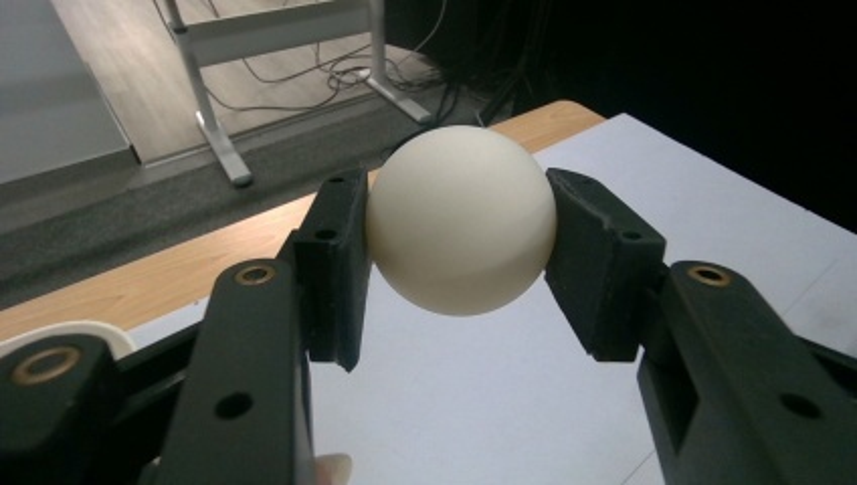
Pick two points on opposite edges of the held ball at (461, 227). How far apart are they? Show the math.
Real size ~ 4.6 cm
Edges: (461, 126), (461, 316)
Size in the image = 316 - 126 = 190 px
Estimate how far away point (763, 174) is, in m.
1.072
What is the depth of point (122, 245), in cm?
132.5
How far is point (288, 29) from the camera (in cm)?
167.5
